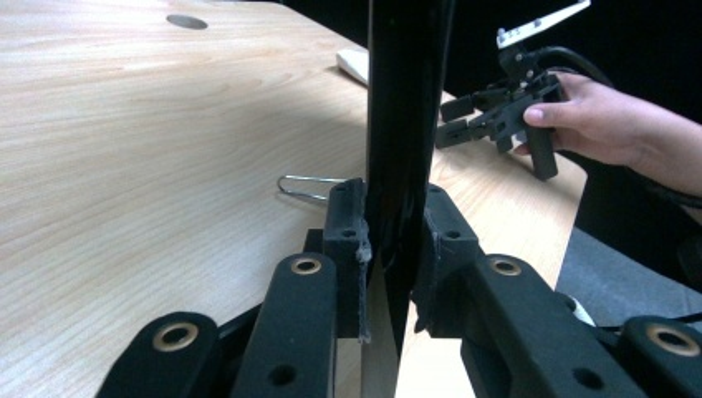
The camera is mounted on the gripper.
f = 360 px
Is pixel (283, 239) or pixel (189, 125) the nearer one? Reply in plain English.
Going with pixel (283, 239).
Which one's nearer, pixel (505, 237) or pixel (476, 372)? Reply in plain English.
The closer one is pixel (476, 372).
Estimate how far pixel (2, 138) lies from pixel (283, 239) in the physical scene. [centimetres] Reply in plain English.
Close to 19 cm.
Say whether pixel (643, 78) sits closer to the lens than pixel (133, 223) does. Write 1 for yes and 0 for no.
0
